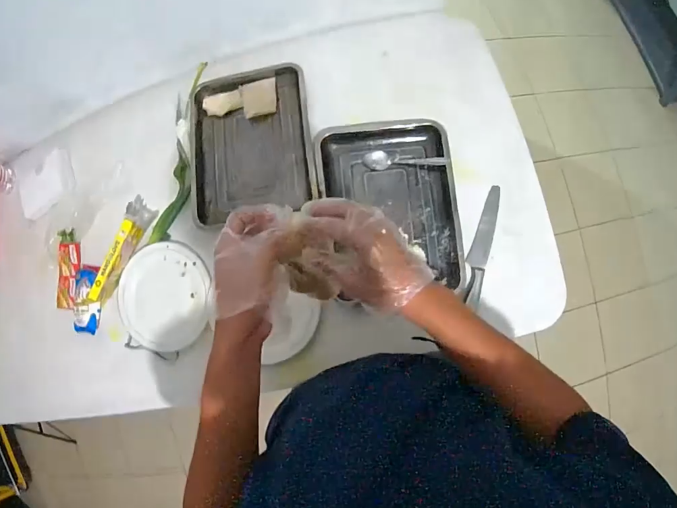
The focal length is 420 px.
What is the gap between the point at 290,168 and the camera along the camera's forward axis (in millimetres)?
829

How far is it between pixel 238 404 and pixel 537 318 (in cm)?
59.5

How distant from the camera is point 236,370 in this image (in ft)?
1.322

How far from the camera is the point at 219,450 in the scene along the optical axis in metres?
0.388

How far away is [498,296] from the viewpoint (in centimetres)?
74.5

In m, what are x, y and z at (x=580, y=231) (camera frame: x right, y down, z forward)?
(0.954, -0.107, 1.439)

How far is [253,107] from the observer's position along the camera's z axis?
84.3 cm

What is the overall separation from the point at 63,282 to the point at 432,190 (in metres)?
0.871

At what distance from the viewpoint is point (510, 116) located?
30.48 inches

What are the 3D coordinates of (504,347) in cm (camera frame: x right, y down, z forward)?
(18.1, 9.9, 41.7)

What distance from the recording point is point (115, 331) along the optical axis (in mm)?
813

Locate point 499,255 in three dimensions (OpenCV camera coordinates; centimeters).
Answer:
(31.0, -0.2, 75.8)

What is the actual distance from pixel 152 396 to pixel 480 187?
0.816 metres

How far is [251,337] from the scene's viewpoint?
41.3 cm

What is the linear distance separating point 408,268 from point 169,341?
578 mm

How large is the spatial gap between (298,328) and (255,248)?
1.154 feet

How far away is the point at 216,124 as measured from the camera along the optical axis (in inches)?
33.67
